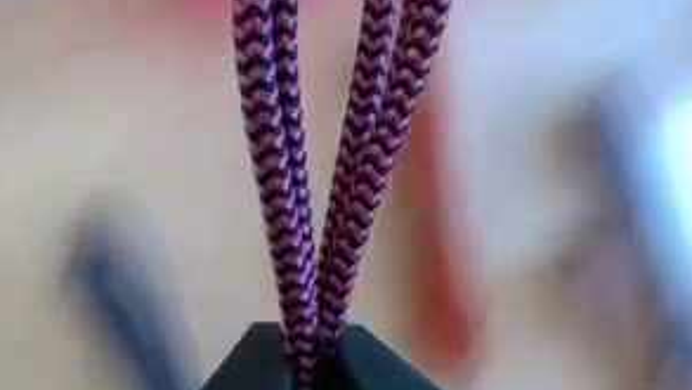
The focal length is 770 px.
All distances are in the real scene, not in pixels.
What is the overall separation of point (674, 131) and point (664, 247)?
2.77 inches

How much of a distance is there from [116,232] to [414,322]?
0.132 meters

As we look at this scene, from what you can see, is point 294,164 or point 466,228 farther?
point 466,228

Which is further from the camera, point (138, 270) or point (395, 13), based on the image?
point (138, 270)

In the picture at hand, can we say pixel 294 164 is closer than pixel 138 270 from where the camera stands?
Yes

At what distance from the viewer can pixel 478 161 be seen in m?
0.373

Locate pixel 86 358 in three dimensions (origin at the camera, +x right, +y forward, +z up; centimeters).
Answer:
(-9.0, 25.2, -5.6)

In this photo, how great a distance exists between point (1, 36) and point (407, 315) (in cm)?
19.6

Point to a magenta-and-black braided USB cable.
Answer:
(338, 55)

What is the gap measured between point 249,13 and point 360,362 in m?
0.042

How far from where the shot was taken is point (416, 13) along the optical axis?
3.56 inches

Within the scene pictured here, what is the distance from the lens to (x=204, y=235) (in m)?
0.287

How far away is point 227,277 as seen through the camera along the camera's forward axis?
289 mm

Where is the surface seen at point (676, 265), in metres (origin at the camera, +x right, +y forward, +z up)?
(0.174, 0.438, -0.039)

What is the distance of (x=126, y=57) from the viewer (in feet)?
0.933

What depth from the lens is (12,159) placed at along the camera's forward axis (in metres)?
0.253

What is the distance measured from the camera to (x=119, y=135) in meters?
0.277

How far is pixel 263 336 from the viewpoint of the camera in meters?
0.100
